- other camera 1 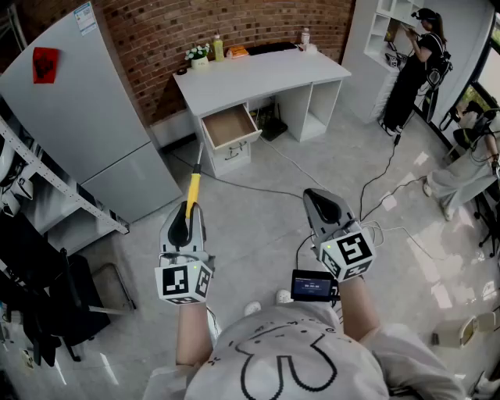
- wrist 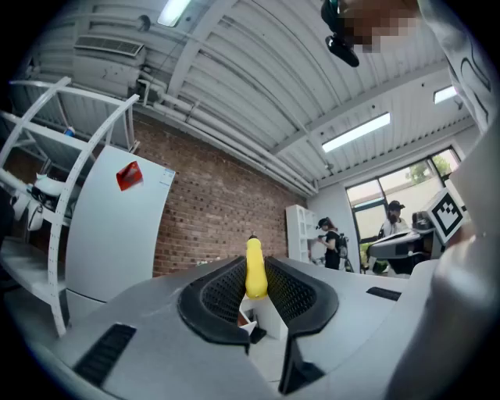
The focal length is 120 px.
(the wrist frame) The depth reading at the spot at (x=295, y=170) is 2.70 m.
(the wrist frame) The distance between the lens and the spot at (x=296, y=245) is 1.97 m.
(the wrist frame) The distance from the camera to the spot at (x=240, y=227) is 1.63 m.
